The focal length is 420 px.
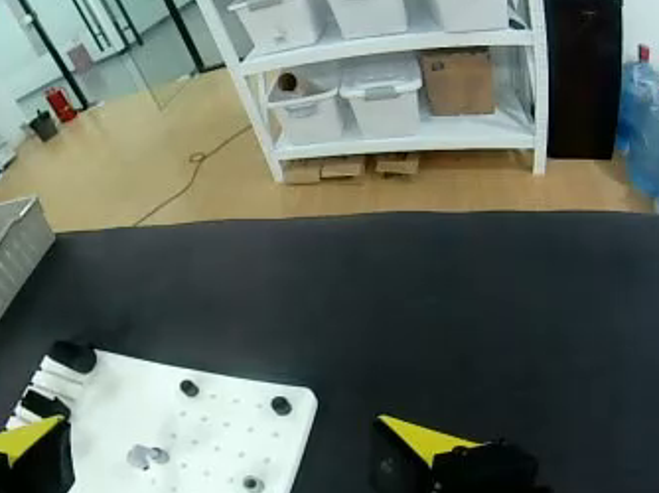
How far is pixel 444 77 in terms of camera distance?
5.016ft

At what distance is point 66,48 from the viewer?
337.2 cm

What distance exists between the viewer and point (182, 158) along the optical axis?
7.618ft

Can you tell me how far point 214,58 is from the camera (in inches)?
134.87

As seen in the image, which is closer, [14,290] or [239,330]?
[239,330]

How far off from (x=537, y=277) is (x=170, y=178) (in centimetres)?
218.2

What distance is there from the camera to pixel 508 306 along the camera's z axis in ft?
1.014

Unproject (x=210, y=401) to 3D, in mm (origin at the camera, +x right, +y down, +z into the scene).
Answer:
(-89, 119, 296)

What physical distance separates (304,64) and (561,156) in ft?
3.728

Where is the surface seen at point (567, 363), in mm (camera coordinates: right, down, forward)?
(179, 79, 262)

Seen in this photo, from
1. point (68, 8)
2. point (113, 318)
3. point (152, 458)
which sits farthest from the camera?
point (68, 8)

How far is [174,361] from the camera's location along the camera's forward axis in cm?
33.7

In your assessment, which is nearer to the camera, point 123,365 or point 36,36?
point 123,365

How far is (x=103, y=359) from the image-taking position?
1.129 ft

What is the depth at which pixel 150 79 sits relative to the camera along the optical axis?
3.339 meters

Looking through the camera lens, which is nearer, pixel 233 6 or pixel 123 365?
pixel 123 365

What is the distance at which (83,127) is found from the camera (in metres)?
3.414

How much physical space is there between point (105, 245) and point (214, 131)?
214.9 cm

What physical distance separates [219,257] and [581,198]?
1484 mm

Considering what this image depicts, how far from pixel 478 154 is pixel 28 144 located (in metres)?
4.524

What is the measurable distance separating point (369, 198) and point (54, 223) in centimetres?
196.2

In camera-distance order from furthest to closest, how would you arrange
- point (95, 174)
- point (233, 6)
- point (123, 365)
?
point (95, 174) → point (233, 6) → point (123, 365)

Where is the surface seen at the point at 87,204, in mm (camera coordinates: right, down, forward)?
(-1477, -290, 2271)
